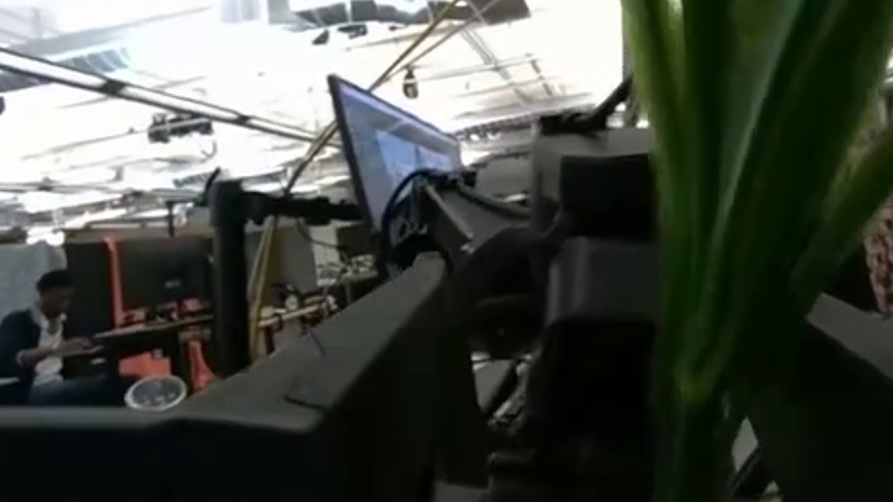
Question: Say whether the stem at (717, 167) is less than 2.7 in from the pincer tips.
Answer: yep

